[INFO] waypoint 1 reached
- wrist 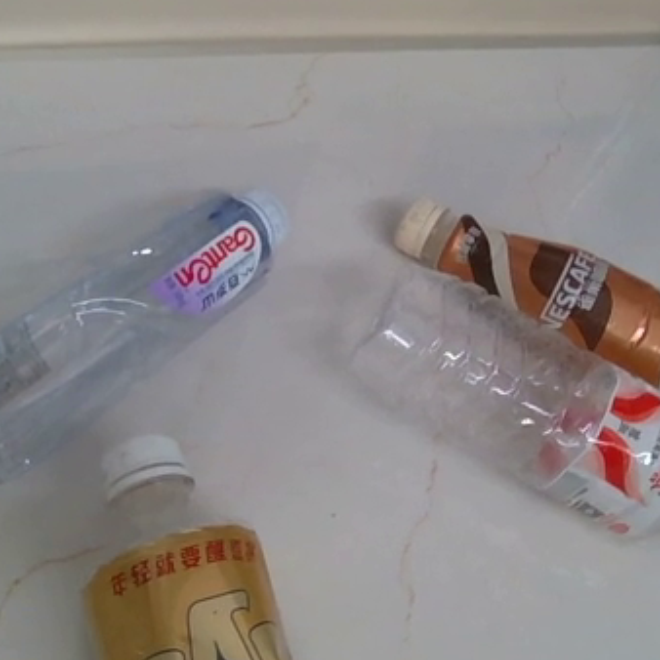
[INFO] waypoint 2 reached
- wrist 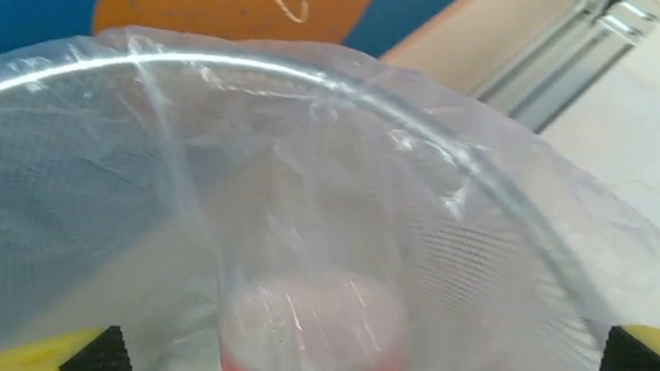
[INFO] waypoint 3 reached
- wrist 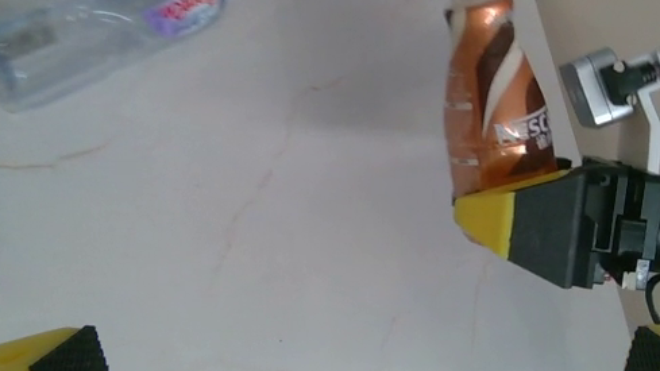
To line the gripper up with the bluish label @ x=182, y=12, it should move 0.115 metres left and 0.006 metres up.
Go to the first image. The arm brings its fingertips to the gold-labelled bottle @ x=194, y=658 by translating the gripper 0.039 metres left, 0.108 metres down and 0.092 metres forward.
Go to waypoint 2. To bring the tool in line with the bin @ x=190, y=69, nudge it left.
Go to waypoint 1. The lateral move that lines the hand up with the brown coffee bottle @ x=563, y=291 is 0.120 metres right.
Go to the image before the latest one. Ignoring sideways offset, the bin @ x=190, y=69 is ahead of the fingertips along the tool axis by 0.098 metres.
